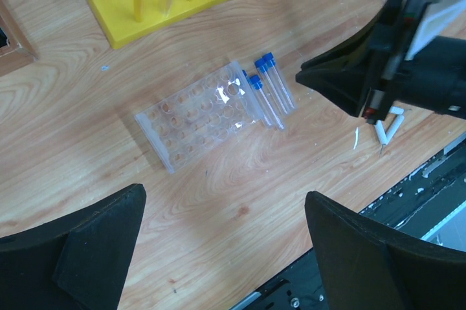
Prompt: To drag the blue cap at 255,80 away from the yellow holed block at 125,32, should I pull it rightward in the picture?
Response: yes

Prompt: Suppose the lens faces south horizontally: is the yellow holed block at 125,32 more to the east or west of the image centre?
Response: east

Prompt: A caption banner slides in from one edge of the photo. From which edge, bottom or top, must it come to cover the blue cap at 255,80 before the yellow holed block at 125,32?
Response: bottom

